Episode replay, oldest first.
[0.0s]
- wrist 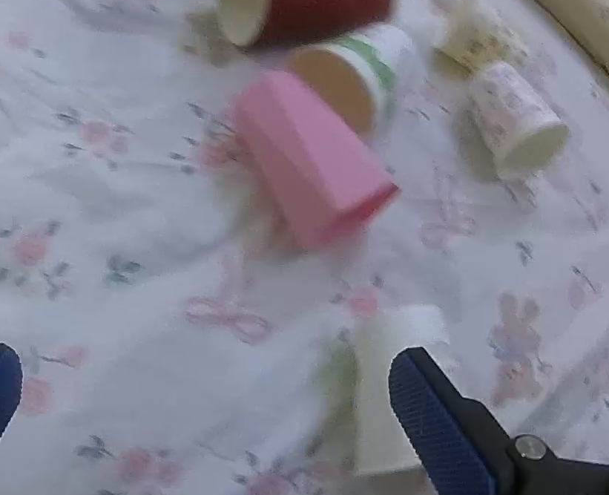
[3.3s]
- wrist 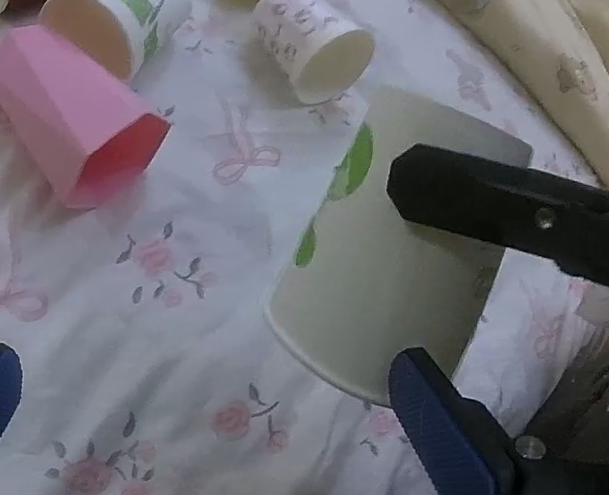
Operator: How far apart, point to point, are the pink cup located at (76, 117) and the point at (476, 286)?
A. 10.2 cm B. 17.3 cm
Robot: B
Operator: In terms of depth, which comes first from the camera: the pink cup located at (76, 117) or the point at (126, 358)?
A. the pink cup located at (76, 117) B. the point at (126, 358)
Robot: A
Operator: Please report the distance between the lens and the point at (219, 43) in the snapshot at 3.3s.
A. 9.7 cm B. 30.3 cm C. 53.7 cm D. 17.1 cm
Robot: B
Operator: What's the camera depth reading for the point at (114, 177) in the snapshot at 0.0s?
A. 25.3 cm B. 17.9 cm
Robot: A
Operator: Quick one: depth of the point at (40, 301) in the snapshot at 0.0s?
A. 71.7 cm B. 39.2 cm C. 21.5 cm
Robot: C
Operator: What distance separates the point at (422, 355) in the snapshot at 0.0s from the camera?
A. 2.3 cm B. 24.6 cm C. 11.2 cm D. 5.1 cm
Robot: C
